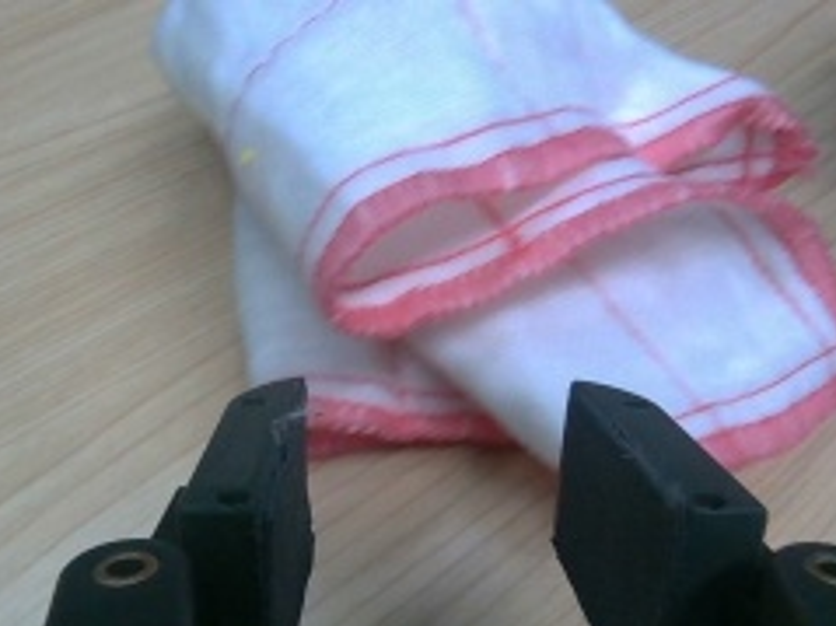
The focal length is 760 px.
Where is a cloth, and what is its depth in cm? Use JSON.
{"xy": [519, 232], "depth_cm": 12.7}
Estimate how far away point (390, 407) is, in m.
0.143
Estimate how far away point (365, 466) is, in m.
0.149
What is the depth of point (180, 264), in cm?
17.8
